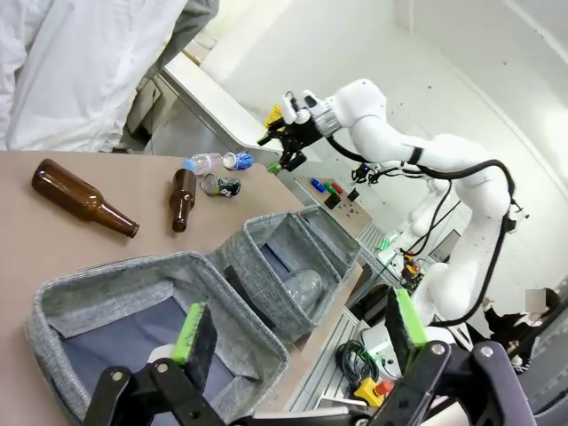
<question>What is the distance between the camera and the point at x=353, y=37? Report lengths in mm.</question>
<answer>Looks like 2656 mm.</answer>
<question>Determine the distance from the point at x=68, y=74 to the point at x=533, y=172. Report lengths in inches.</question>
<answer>About 142.3 in apart.</answer>
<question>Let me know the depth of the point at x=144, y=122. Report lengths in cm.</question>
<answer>Around 240.1 cm.</answer>
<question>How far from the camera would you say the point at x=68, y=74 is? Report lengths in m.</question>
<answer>About 0.430 m.</answer>
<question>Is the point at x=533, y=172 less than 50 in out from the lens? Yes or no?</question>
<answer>no</answer>
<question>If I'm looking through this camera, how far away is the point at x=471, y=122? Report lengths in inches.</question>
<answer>108.7 in from the camera.</answer>
